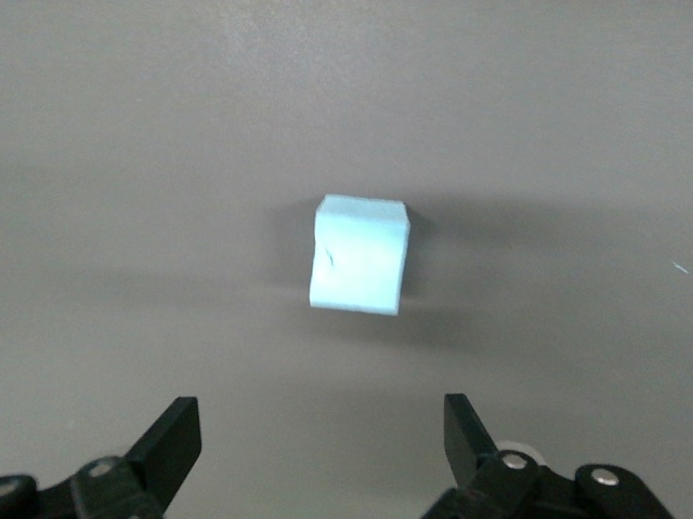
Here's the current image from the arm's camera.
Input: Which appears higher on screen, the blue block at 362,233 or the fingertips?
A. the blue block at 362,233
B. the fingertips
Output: A
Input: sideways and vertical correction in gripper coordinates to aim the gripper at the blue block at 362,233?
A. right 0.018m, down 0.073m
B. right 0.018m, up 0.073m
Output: B
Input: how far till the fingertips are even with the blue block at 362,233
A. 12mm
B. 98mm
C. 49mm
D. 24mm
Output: B
